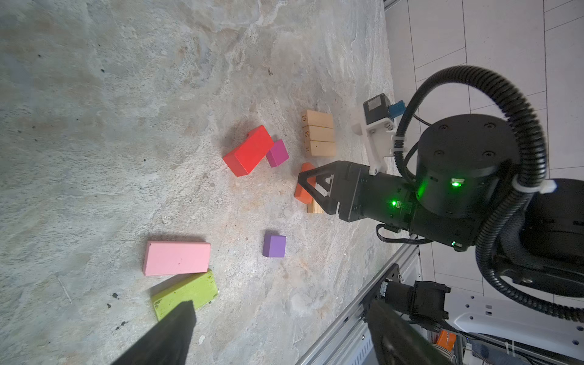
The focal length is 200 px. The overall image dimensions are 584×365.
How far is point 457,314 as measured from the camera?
39.1 cm

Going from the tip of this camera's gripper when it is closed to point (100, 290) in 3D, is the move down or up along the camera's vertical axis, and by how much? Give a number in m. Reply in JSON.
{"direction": "down", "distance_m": 0.027}

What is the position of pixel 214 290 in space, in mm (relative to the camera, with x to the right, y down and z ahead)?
(-76, 101, 231)

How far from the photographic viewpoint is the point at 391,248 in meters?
0.594

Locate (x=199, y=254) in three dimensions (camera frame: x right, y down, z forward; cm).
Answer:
(-8.9, 6.0, 22.1)

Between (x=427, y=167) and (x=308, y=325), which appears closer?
(x=427, y=167)

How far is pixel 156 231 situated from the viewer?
0.209m

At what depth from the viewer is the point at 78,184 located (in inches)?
6.78

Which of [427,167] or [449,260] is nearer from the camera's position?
[427,167]

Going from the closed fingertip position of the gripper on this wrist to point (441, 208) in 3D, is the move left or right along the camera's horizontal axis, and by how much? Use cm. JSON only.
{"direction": "right", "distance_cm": 13.6}

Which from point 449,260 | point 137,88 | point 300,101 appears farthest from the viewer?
point 449,260

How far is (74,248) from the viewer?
17.0 cm

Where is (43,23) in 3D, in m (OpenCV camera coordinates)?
(-0.190, -0.129, 0.163)

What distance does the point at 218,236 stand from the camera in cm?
25.1

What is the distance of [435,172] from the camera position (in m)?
0.154

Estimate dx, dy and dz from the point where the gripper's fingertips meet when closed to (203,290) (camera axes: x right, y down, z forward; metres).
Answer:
(-0.085, 0.047, 0.129)

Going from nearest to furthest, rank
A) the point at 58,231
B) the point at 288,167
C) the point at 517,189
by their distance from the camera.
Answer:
the point at 517,189 → the point at 58,231 → the point at 288,167

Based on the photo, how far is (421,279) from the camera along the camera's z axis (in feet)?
2.459

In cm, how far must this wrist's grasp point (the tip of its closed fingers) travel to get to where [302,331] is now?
30.0

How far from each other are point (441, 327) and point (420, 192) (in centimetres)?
40.0

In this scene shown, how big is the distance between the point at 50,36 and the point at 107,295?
0.683 ft

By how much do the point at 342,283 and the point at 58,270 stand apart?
1.378ft

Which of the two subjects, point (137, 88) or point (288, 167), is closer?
point (137, 88)

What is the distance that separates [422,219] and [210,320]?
260 mm

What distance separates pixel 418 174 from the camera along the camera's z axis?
0.174 m

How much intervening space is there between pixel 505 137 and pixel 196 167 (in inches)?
10.66

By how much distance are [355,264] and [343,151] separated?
0.774 ft
